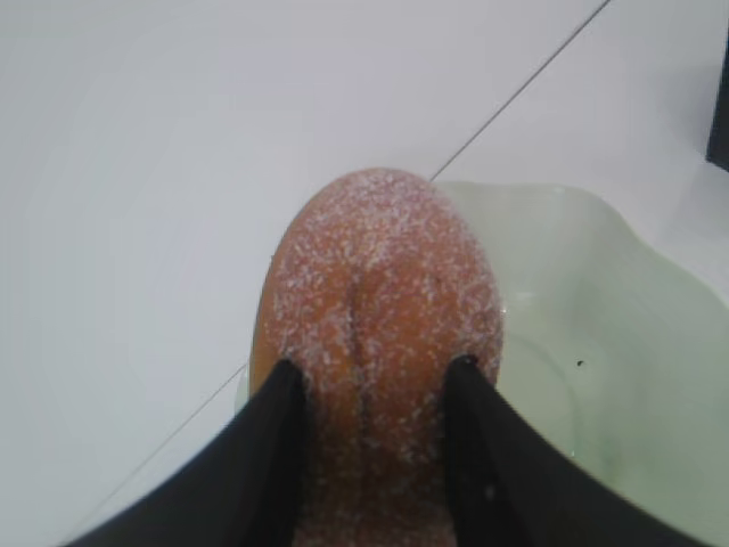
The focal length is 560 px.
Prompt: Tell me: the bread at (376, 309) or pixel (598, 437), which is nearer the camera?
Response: bread at (376, 309)

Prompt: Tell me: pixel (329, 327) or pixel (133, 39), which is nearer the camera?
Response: pixel (329, 327)

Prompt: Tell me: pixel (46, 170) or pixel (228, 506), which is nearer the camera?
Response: pixel (228, 506)

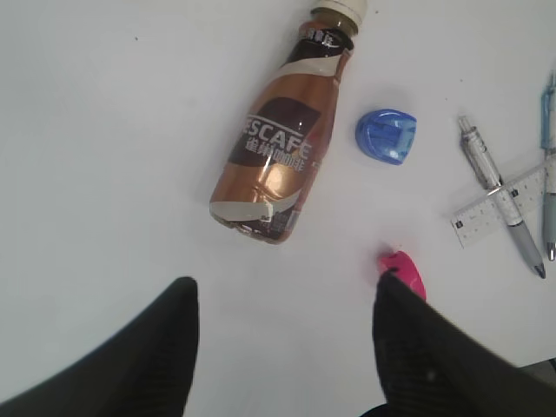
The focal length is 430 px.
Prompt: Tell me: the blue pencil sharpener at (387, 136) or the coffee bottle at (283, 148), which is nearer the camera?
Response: coffee bottle

